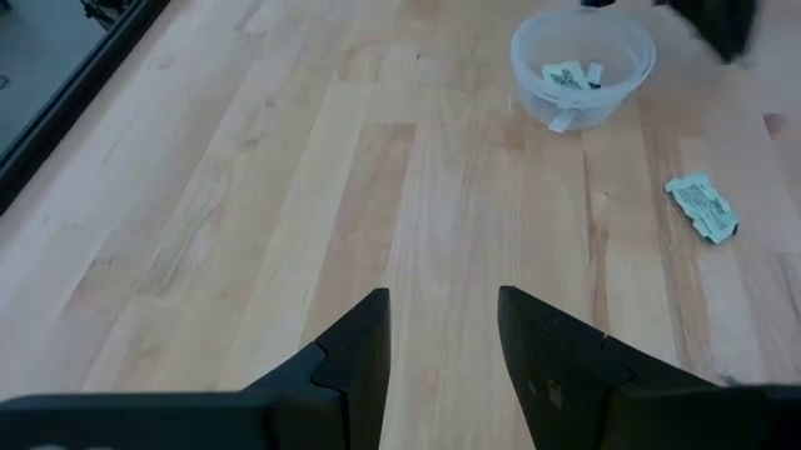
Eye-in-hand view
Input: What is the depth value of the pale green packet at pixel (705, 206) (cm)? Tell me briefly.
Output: Somewhere near 28.6 cm.
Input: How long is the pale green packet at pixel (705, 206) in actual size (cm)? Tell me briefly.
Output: 5.2 cm end to end.
